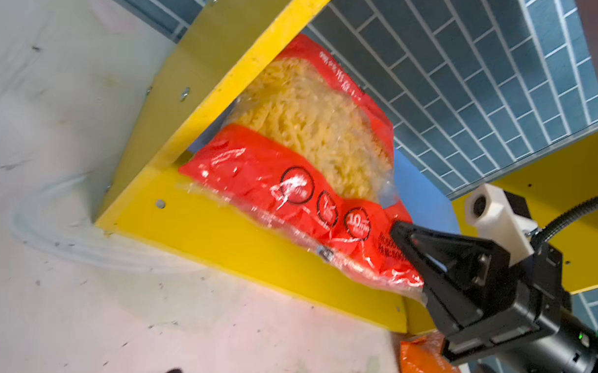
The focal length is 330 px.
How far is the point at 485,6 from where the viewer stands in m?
0.47

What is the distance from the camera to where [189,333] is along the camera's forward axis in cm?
31.3

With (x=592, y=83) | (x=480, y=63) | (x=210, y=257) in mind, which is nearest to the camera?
(x=210, y=257)

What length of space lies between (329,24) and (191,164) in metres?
0.38

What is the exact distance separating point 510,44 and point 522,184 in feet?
0.72

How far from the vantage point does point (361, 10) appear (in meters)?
0.47

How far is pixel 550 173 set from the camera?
19.14 inches

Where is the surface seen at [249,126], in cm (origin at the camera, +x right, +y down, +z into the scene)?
(-3.1, -3.6, 21.5)

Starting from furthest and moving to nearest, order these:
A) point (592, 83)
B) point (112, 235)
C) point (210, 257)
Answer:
point (592, 83)
point (210, 257)
point (112, 235)

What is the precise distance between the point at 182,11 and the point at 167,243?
31.7 centimetres

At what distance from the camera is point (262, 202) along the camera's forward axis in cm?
19.9

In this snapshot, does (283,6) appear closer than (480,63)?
Yes

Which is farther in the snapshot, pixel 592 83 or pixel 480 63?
pixel 592 83

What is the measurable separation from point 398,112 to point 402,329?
0.37 metres

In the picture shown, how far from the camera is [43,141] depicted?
11.82 inches

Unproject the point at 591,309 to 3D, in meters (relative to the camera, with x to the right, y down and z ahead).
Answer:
(0.588, 0.231, 0.610)

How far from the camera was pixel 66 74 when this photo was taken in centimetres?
34.1

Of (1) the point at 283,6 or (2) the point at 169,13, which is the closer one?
(1) the point at 283,6

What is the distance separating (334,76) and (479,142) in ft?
1.90

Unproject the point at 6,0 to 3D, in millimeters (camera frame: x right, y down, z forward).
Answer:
(-269, -162, 333)

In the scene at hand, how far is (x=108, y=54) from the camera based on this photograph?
1.262 ft

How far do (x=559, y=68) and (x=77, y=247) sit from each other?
2.481ft

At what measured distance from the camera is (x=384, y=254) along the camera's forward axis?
0.725 ft
